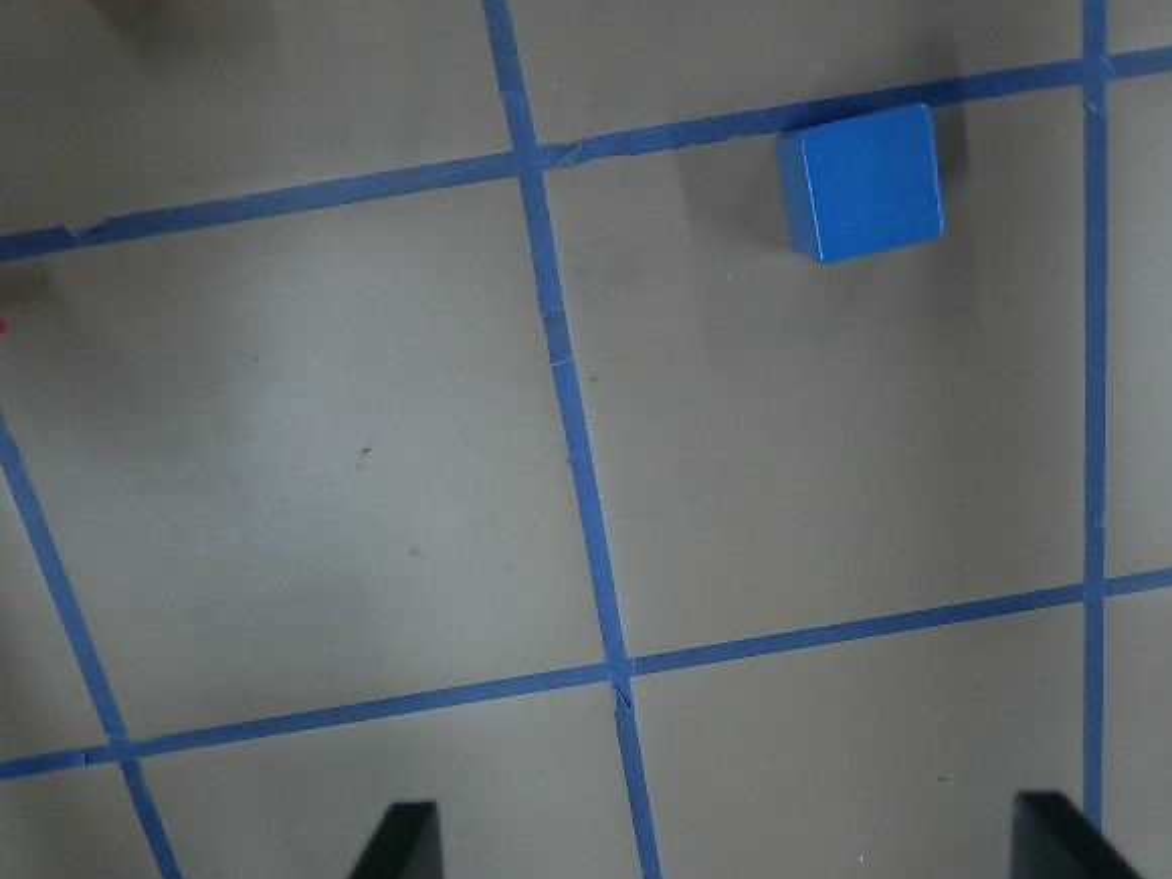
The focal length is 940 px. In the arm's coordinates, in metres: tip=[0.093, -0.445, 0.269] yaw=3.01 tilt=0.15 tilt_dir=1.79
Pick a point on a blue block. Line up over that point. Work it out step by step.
Blue block: pixel (859, 176)
Going straight down, the gripper lands at: (645, 454)
Gap right in the image ≈ 0.081 m
Gap up in the image ≈ 0.116 m
Image right, in the arm's axes = (cos(yaw), sin(yaw)) = (cos(3.01), sin(3.01)) = (-0.991, 0.131)
Image up, in the arm's axes = (-sin(yaw), cos(yaw)) = (-0.131, -0.991)
Move = gap right · image right + gap up · image up = 0.081 · (-0.991, 0.131) + 0.116 · (-0.131, -0.991) = (-0.095, -0.104) m
New position = tip + move = (0.093, -0.445) + (-0.095, -0.104) = (-0.002, -0.549) m
Length of the move = √((-0.095)² + (-0.104)²) = 0.141 m
Lined up before moving (within 0.02 m)? 0.141 ≥ 0.02, so no
